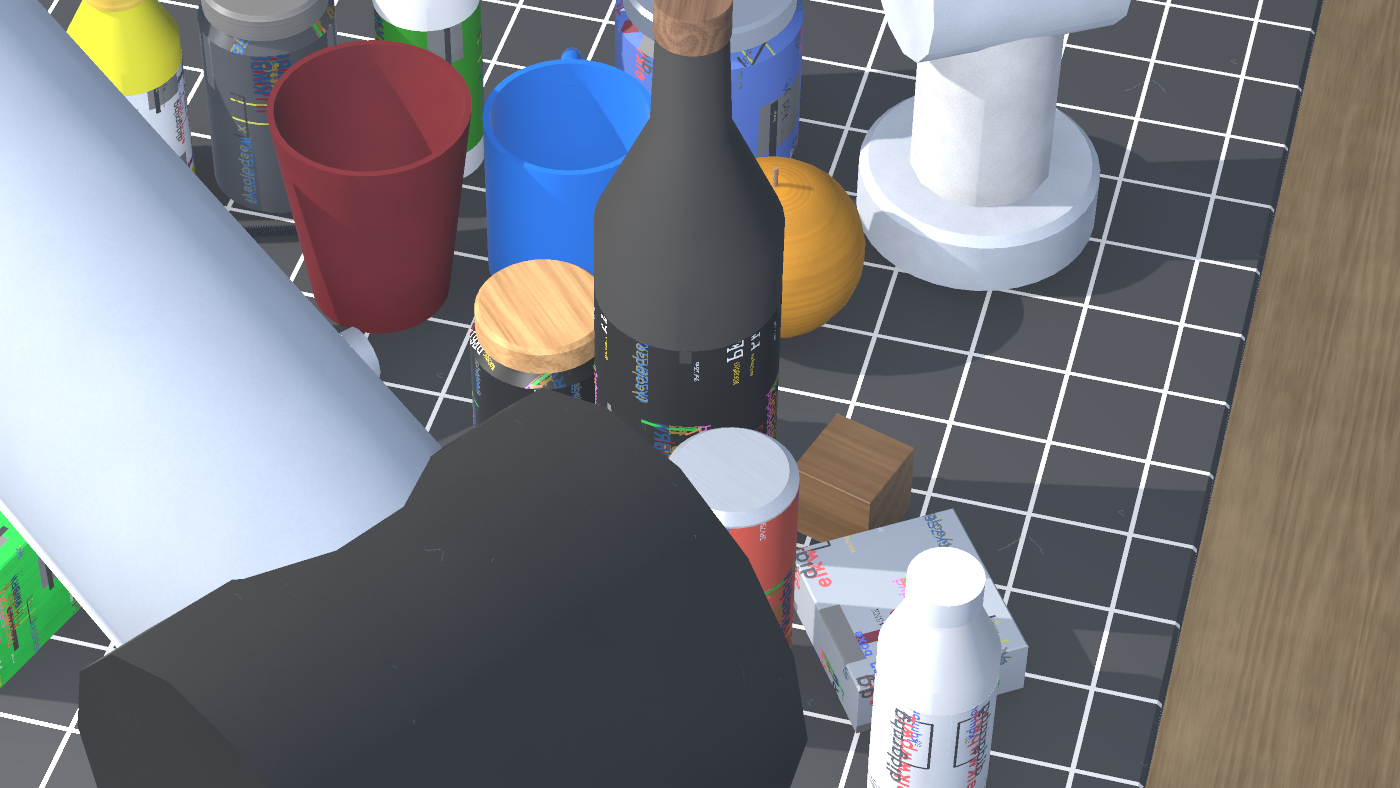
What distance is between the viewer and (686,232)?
1.413 meters

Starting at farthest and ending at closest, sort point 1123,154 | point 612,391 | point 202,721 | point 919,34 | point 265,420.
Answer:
point 1123,154, point 919,34, point 612,391, point 265,420, point 202,721

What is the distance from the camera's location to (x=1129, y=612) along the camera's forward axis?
5.099 feet

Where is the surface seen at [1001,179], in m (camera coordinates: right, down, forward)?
(0.137, -0.098, 1.666)

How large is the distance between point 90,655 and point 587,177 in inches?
11.87

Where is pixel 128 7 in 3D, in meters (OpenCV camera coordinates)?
(-0.256, -0.173, 1.635)

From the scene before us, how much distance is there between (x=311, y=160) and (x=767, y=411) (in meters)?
0.280

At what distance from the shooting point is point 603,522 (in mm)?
744

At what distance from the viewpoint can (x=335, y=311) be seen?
5.448 ft

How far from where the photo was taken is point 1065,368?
1.654 meters

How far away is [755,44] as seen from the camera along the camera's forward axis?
65.69 inches

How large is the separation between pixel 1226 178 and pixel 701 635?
1.042m

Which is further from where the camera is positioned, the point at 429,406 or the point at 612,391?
the point at 429,406

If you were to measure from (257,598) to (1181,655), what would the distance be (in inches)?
72.14

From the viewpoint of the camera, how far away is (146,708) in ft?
2.398

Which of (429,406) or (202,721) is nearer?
(202,721)

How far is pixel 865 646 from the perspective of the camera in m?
1.502
